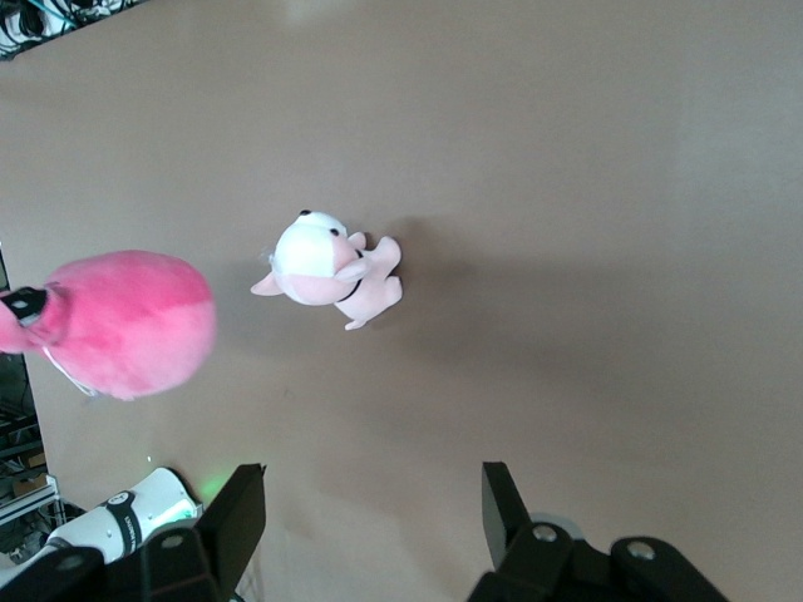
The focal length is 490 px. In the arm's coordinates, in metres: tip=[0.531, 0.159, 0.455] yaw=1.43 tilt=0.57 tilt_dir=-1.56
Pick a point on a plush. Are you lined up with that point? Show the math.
Plush: pixel (321, 266)
Where the gripper would land: (608, 286)
Offset right in the image ≈ -0.286 m
Offset up in the image ≈ 0.024 m
Image right, in the arm's axes = (cos(yaw), sin(yaw)) = (cos(1.43), sin(1.43)) = (0.140, 0.990)
Image up, in the arm's axes = (-sin(yaw), cos(yaw)) = (-0.990, 0.140)
Move = offset right · image right + offset up · image up = -0.286 · (0.140, 0.990) + 0.024 · (-0.990, 0.140) = (-0.064, -0.280) m
New position = tip + move = (0.531, 0.159) + (-0.064, -0.280) = (0.467, -0.121) m
Distance to move = √((-0.064)² + (-0.280)²) = 0.287 m
Lined up (within 0.02 m)? 0.287 ≥ 0.02, so no
